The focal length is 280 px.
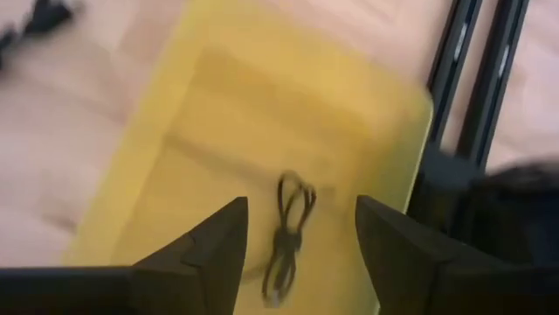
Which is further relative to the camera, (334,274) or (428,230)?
(334,274)

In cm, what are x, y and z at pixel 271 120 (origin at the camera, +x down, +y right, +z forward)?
(-3.5, -0.6, 25.3)

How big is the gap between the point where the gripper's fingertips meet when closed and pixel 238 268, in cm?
3.5

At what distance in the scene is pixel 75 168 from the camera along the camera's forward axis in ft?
0.706

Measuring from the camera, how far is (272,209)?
0.804 ft

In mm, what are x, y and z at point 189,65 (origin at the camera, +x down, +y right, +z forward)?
(-81, -76, 242)

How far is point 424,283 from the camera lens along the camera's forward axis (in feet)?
0.215

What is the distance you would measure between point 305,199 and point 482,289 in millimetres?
203

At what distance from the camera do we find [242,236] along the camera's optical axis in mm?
91

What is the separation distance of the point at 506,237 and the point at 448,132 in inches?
7.15

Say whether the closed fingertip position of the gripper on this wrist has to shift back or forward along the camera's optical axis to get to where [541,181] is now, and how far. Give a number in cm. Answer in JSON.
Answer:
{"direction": "forward", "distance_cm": 2.9}

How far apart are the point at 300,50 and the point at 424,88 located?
5.47 inches

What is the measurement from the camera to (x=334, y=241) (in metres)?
0.253

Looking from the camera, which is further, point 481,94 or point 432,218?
point 481,94

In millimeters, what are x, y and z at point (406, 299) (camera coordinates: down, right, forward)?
(36, 33, 73)

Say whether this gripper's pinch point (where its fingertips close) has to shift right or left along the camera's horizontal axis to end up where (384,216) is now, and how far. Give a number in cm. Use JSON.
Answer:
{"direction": "right", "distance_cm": 2.2}

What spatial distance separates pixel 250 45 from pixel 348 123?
116 millimetres

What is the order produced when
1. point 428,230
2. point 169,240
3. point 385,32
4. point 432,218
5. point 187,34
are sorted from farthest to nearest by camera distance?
point 385,32 → point 187,34 → point 169,240 → point 432,218 → point 428,230

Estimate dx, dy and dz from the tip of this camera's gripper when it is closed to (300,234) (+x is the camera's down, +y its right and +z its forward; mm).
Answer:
(46, 10, 138)

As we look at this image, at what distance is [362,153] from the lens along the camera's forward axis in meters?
0.269

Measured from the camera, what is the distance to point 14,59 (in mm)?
213

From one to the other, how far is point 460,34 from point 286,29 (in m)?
0.192

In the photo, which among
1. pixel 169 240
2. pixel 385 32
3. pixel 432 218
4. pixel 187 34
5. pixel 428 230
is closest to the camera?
pixel 428 230

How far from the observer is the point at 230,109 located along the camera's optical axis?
0.246 meters

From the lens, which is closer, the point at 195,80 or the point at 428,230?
the point at 428,230

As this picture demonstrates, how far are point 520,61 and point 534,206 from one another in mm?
273

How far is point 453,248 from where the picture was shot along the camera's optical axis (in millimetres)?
67
